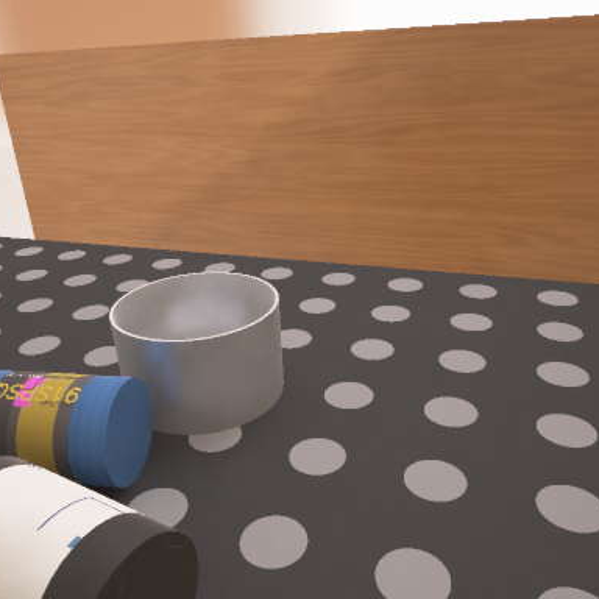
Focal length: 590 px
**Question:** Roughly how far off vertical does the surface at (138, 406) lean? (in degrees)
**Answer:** 0

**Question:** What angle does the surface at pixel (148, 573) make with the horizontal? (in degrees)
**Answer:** 90

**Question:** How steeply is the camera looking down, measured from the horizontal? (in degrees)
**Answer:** 24

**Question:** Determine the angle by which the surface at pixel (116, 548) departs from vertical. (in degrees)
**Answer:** 89

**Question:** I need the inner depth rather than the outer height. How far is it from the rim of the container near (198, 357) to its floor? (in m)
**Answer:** 0.045

